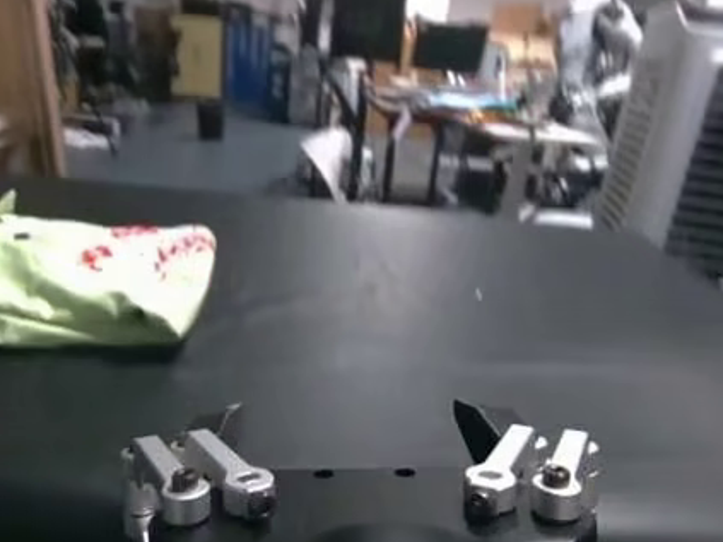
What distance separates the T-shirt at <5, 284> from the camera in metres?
0.40 m.

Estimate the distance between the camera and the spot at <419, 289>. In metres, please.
0.56 m.

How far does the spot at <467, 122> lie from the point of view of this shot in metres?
1.84 m.

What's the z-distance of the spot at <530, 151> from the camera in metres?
1.80 m.

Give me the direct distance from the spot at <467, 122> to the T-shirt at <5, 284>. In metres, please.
1.63 m.

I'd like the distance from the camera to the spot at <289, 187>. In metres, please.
3.89 m.

